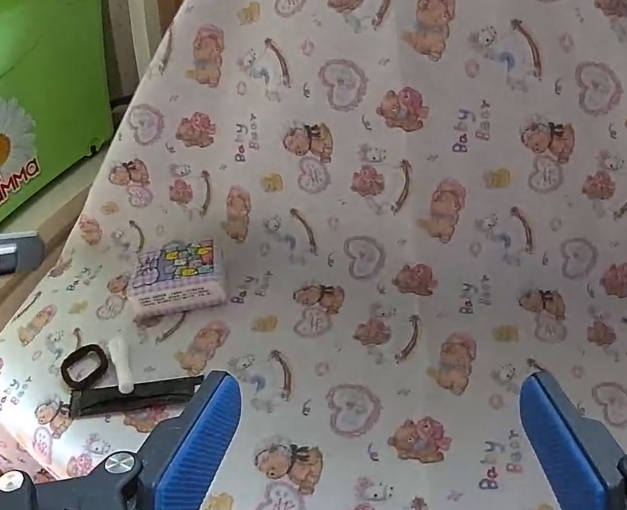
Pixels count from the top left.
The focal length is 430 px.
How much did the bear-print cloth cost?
I can't tell from the photo.
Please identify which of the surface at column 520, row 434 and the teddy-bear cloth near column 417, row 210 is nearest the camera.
the surface at column 520, row 434
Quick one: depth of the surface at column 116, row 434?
23.1 cm
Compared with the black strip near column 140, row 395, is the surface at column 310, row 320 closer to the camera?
nope
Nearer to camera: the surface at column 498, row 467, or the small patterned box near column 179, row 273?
the surface at column 498, row 467
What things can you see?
I can see a small patterned box, a black ring, a small white stick-like object and a black strip on a bear-print cloth, with a green object with a daisy on it at the edge and my blue gripper fingers.
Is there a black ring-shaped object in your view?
Yes, there is.
